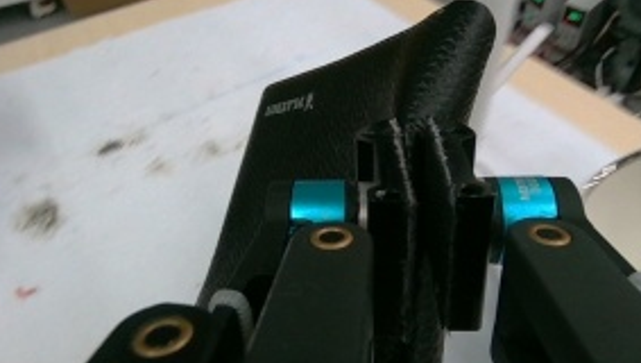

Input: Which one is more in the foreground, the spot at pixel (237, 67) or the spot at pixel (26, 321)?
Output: spot at pixel (26, 321)
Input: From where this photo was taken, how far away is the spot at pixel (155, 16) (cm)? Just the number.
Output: 49.9
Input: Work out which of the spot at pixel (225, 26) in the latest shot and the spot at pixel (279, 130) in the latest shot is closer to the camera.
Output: spot at pixel (279, 130) in the latest shot
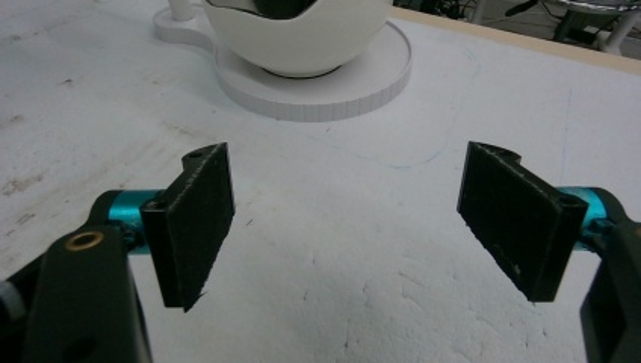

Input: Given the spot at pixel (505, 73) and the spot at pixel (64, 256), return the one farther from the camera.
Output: spot at pixel (505, 73)
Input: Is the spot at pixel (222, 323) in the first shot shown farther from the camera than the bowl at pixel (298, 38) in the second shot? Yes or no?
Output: no
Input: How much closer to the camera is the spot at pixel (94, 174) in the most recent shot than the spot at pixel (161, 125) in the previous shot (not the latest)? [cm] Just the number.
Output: 17.2
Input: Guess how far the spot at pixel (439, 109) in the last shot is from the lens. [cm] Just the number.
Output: 24.3
